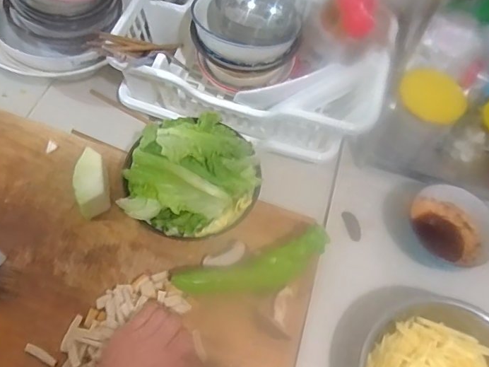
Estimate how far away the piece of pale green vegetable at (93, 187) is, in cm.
68.7
